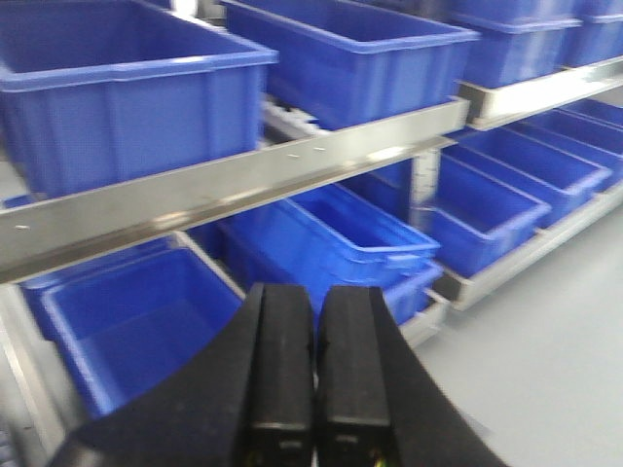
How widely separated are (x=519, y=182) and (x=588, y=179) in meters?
0.24

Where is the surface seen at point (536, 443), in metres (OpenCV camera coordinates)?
(0.570, 0.555, 1.165)

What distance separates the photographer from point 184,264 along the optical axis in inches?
45.79

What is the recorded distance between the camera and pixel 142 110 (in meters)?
0.62

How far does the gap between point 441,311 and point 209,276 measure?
0.64m

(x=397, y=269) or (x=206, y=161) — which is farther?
(x=397, y=269)

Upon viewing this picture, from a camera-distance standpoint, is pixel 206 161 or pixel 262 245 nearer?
pixel 206 161

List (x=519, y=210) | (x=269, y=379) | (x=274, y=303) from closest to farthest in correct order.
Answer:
(x=269, y=379), (x=274, y=303), (x=519, y=210)

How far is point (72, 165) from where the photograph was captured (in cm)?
60.1

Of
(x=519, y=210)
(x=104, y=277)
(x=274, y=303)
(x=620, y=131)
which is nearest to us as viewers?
(x=274, y=303)

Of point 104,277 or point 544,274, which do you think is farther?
point 544,274

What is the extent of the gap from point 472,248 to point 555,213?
46.8cm

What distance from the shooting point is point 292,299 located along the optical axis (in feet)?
0.38

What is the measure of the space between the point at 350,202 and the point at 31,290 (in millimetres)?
796

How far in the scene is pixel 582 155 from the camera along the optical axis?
79.05 inches

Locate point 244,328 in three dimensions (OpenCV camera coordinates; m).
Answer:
(-0.011, 0.024, 0.100)

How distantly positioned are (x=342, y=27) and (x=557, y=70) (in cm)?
63.8

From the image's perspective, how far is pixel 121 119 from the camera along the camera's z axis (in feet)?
2.00

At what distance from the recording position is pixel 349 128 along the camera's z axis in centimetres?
88.0

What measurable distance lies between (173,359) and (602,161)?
1.84 metres

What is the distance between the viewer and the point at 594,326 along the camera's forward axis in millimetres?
1542

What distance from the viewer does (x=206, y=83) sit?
0.66 meters

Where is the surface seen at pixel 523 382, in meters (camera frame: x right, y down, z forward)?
(0.614, 0.468, 1.334)
